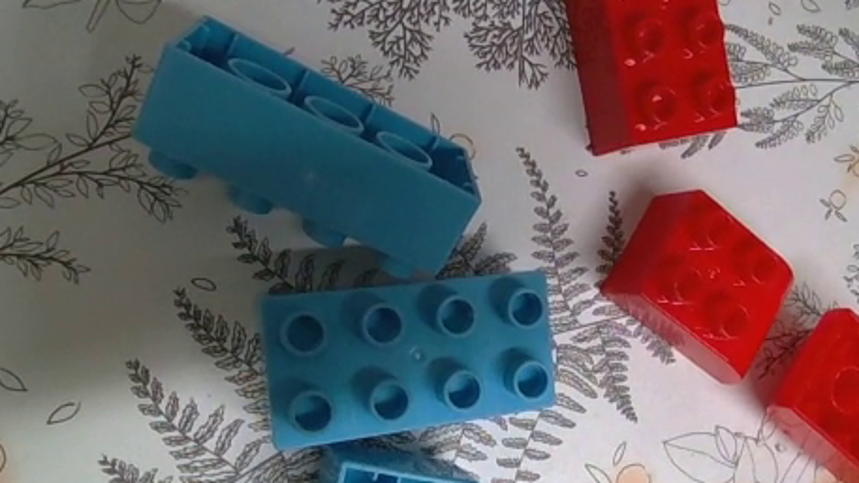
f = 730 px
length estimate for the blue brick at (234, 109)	6.2 centimetres
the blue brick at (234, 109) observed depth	13.1 centimetres
